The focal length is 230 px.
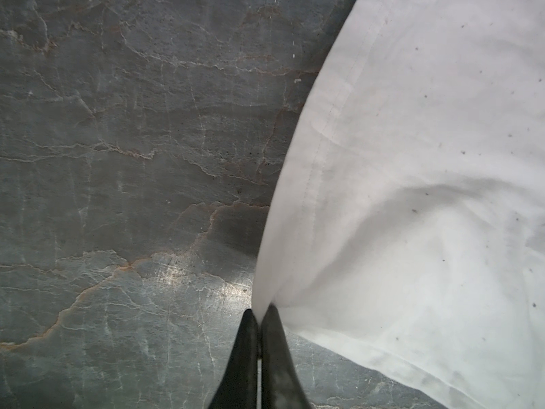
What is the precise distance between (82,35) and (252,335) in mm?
181

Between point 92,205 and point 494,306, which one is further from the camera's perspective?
point 494,306

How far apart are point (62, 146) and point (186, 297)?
11.6cm

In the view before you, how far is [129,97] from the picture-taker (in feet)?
0.44

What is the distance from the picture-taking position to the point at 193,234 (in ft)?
0.48

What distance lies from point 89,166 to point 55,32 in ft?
0.25

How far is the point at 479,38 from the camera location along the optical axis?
0.498 ft

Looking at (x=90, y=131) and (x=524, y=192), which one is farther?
(x=524, y=192)

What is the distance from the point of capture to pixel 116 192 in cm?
13.7

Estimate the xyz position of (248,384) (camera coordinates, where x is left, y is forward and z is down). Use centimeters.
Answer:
(0.7, 6.2, 4.5)

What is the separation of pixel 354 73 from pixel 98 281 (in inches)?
8.14

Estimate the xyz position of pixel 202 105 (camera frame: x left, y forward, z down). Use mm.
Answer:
(44, 142, -59)

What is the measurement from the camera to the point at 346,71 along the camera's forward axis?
0.495 feet

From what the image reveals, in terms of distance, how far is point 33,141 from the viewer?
12.9 cm

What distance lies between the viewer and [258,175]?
0.491 feet

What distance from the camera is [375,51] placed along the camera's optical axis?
5.91 inches

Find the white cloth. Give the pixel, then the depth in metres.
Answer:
(447,177), 0.149 metres
